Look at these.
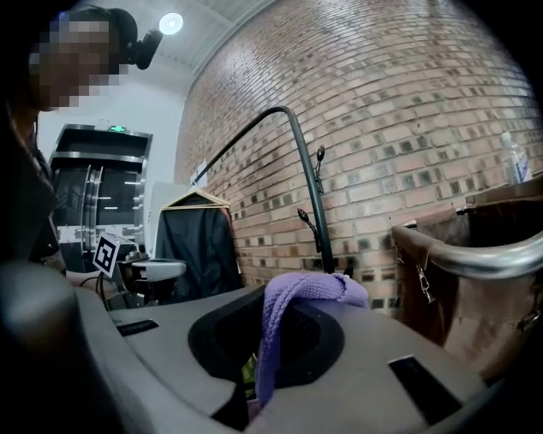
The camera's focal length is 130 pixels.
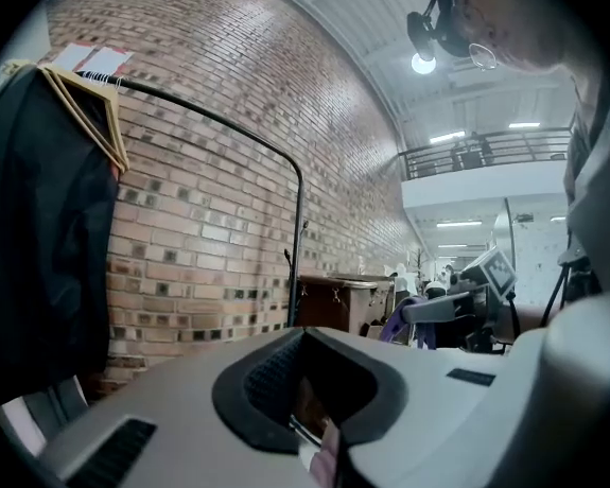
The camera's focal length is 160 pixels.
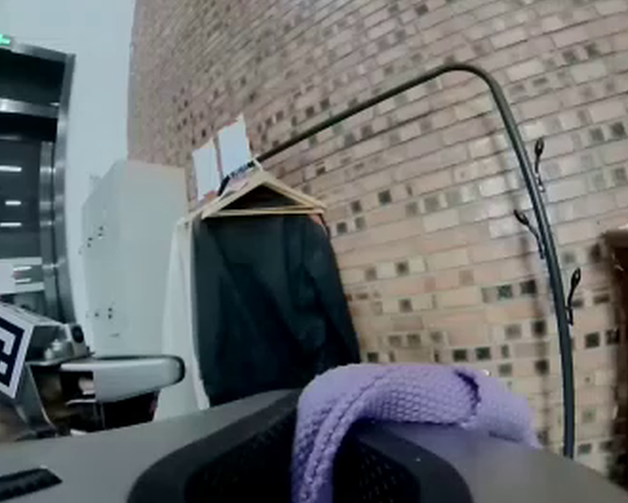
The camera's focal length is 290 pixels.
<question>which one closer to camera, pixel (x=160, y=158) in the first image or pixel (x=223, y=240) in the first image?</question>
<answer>pixel (x=223, y=240) in the first image</answer>
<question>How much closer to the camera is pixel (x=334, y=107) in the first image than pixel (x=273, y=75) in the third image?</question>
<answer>755 millimeters</answer>
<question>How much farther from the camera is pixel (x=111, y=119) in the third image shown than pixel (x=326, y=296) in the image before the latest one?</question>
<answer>1406 millimeters</answer>
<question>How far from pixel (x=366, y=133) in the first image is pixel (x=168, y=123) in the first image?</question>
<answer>3677 millimeters</answer>
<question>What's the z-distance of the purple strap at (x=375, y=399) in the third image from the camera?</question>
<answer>86 millimeters</answer>
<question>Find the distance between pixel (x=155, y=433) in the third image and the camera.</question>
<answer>73 millimeters</answer>
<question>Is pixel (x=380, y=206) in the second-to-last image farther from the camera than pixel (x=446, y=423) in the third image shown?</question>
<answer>yes</answer>
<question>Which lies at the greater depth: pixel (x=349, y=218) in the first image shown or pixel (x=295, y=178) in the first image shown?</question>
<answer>pixel (x=295, y=178) in the first image shown</answer>
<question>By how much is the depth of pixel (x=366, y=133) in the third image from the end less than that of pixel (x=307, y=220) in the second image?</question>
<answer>619 millimeters</answer>
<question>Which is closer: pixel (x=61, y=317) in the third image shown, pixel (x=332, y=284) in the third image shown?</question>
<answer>pixel (x=332, y=284) in the third image shown</answer>
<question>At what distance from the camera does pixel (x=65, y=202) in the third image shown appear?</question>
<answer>1756 millimeters</answer>
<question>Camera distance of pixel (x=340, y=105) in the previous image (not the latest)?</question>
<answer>1475 millimeters</answer>
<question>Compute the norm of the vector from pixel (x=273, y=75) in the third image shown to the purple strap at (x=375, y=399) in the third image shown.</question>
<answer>1431 millimeters</answer>
